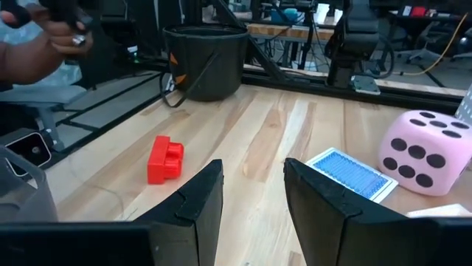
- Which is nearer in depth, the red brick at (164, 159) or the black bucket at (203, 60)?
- The red brick is nearer.
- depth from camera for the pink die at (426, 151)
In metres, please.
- Estimated at 0.264 m.
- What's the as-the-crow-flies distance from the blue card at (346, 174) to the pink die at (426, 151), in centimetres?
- It comes to 8.6 cm.
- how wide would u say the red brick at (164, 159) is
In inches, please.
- The red brick at (164, 159): about 1.5 in.
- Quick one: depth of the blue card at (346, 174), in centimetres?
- Estimated at 29.1 cm.
